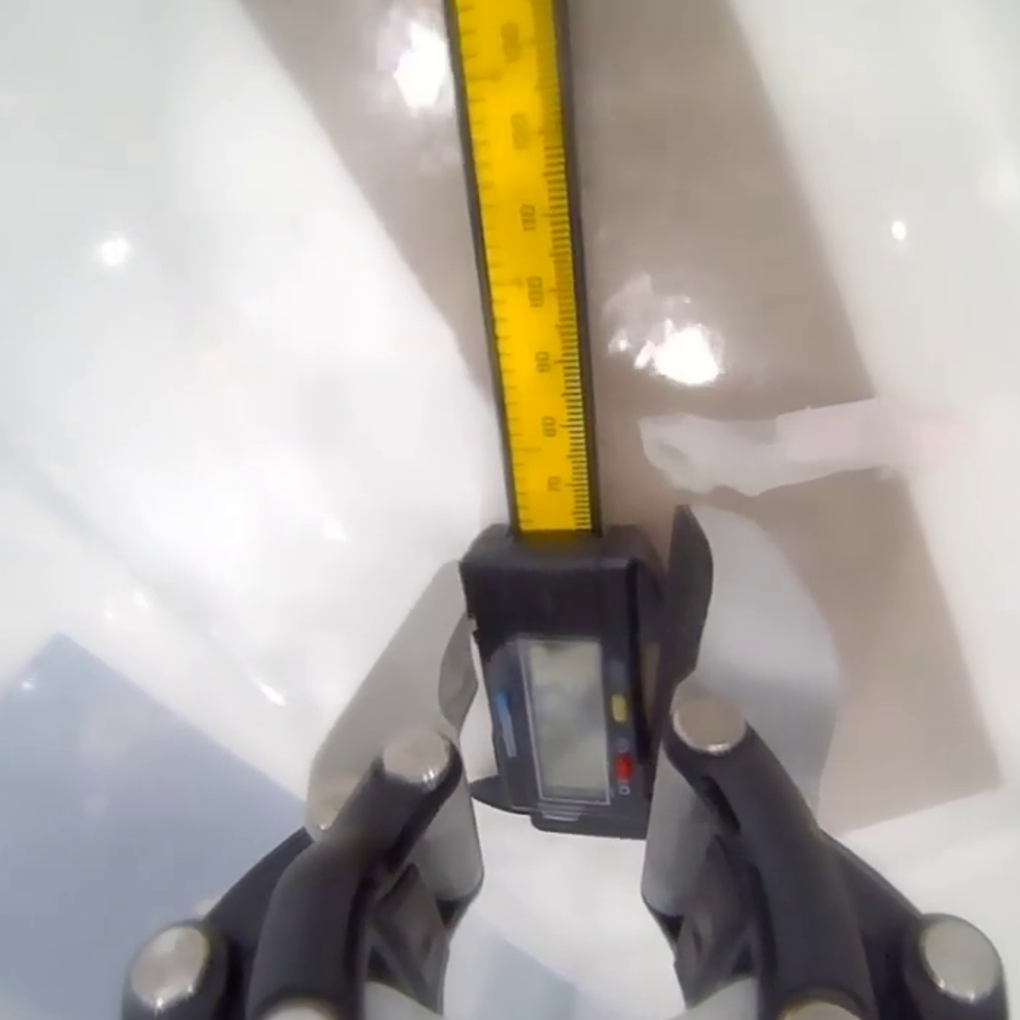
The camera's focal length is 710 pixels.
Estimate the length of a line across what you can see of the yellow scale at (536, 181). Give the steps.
Physical span ≈ 1.5 cm
Edge pixels: (471, 188), (573, 178)
Apparent span = √((573 − 471)² + (188 − 178)²) = 102 px
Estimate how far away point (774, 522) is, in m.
0.127
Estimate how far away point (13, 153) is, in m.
0.108
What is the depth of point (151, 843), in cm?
19.3
